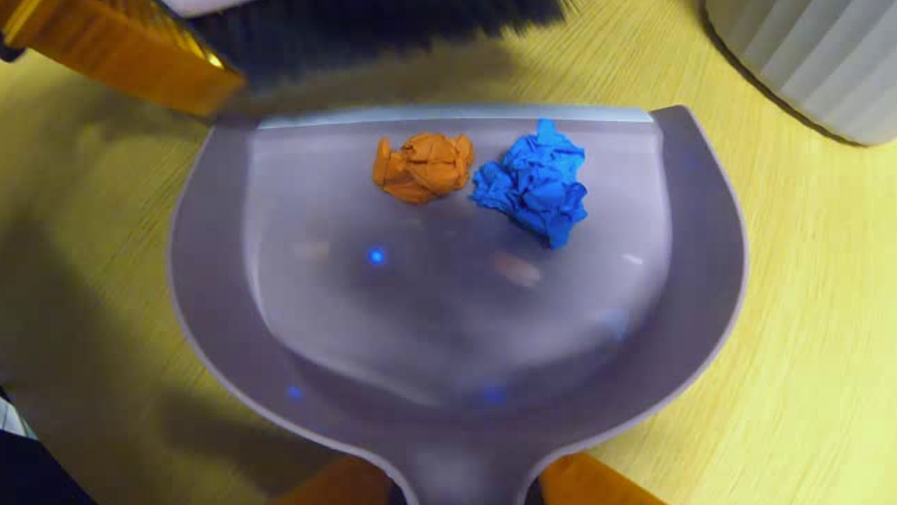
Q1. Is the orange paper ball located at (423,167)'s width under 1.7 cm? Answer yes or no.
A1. No.

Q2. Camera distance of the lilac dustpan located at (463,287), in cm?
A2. I'd estimate 16.5 cm.

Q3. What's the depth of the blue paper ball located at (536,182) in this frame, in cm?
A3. About 16.5 cm.

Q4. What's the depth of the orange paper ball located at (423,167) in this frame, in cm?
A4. Maybe 16.4 cm.

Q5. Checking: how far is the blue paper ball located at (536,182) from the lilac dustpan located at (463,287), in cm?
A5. Roughly 5.1 cm.

